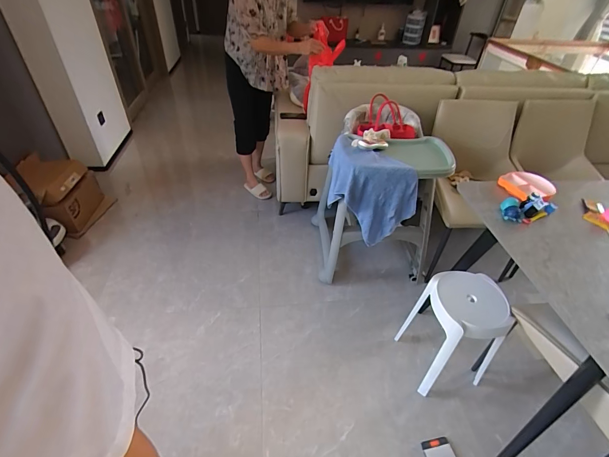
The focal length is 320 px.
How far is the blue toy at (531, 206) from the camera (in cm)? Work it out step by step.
Edge pixels: (500, 214), (556, 206)
Physical size: about 18.7 cm
Apparent size = sqrt((556 - 500)^2 + (214 - 206)^2) = 57 px
Depth = focal length * physical size / apparent size = 320 * 18.7 / 57 = 105.0 cm
